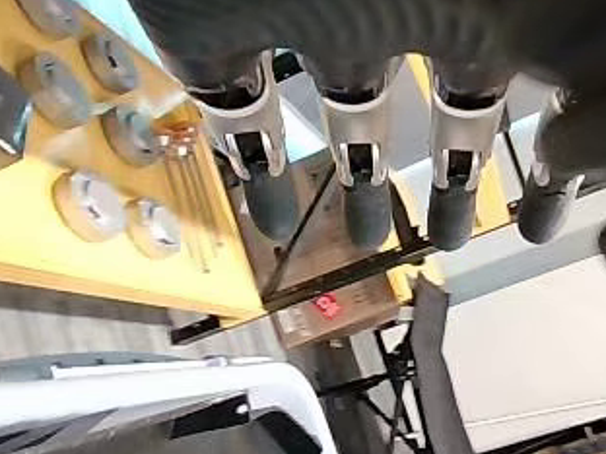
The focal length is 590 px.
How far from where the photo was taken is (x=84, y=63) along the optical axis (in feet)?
2.952

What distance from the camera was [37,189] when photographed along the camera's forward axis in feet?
2.373

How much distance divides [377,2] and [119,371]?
261mm

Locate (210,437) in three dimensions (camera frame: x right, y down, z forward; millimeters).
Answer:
(-46, 105, 290)

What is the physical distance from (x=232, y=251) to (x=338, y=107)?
93.2 cm

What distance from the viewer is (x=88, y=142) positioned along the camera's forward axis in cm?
84.3

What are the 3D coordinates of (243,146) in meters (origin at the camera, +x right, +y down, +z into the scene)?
(-0.013, -0.019, 0.152)

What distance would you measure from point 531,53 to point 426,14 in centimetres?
1.6

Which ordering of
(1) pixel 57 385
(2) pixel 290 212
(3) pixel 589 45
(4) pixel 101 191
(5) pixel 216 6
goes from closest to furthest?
1. (3) pixel 589 45
2. (5) pixel 216 6
3. (2) pixel 290 212
4. (1) pixel 57 385
5. (4) pixel 101 191

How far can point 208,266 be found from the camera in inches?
38.35

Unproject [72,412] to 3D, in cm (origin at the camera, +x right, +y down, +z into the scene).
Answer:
(-9.8, 8.1, 26.3)

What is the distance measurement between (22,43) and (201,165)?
1.060ft

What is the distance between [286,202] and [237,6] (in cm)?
8.8

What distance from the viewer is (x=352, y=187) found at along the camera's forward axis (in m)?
0.167

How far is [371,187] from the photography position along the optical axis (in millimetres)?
165

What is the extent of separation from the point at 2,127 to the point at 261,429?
44.9 cm

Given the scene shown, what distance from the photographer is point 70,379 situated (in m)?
0.267

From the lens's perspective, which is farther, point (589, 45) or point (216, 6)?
point (216, 6)

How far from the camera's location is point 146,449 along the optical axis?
9.58 inches

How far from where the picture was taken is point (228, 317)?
3.542 ft

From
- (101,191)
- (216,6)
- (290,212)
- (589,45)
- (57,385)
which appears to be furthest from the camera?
(101,191)

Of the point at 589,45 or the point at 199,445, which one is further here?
the point at 199,445
